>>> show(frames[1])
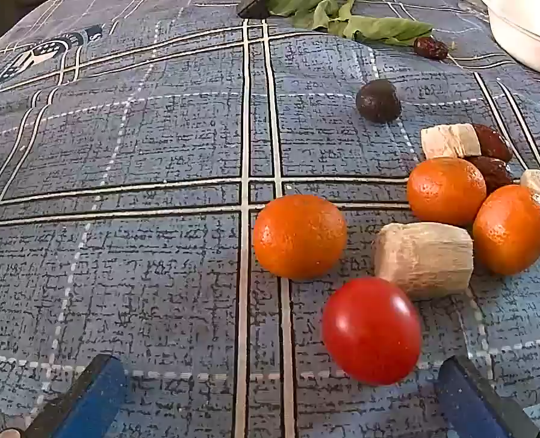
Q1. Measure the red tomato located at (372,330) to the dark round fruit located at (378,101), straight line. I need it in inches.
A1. 5.3 inches

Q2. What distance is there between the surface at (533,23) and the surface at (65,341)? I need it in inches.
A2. 18.8 inches

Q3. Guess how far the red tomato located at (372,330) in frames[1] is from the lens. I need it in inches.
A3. 3.6 inches

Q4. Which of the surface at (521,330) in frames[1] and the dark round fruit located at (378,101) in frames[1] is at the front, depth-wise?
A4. the surface at (521,330) in frames[1]

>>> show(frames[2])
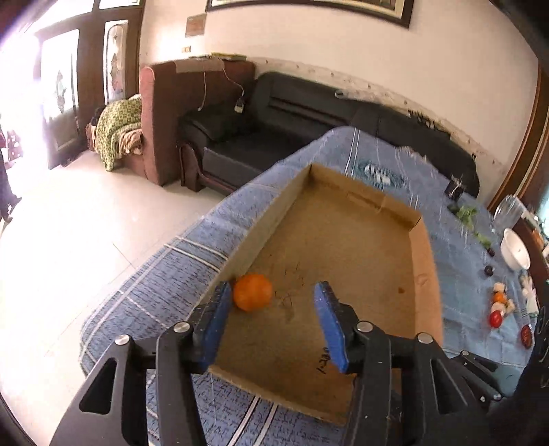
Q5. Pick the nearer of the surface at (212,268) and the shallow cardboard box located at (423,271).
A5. the surface at (212,268)

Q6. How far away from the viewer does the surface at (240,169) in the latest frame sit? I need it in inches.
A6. 44.2 inches

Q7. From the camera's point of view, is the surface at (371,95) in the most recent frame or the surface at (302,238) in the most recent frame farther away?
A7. the surface at (371,95) in the most recent frame

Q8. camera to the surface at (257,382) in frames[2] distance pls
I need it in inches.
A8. 5.0 inches

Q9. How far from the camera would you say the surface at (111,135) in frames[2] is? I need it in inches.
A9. 50.3 inches

